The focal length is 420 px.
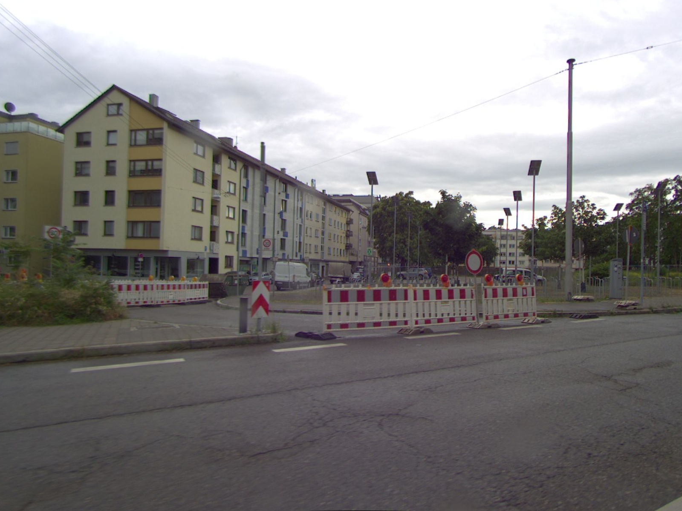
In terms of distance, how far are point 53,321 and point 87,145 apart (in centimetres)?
3696

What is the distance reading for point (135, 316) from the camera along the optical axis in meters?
11.6

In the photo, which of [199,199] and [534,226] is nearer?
[534,226]

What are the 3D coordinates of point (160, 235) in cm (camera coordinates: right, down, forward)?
(-1624, -174, 3884)

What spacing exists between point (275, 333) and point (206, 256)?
38870 mm

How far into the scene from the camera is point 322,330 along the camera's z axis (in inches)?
357

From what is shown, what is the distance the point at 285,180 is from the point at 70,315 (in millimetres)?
52354

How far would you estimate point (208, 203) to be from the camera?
45.4 m

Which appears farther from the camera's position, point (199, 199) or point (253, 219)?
point (253, 219)

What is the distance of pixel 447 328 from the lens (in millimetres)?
10337

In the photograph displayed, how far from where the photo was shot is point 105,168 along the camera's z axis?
4086 cm

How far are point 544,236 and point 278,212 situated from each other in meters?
37.4

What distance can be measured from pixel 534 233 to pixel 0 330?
41.7m

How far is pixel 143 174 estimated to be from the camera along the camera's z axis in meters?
39.7

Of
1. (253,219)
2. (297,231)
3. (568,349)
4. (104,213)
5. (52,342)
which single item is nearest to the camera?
(568,349)

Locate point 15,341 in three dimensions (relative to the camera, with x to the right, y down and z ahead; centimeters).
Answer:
(-588, 150, 790)

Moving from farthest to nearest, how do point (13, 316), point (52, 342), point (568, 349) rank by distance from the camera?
point (13, 316), point (52, 342), point (568, 349)

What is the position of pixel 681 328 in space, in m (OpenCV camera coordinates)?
(8.16, 1.67, 9.65)

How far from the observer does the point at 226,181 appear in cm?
4922

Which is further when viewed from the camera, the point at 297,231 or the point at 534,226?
the point at 297,231

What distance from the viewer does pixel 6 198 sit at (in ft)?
146

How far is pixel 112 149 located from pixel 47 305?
113 ft

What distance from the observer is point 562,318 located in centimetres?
1180
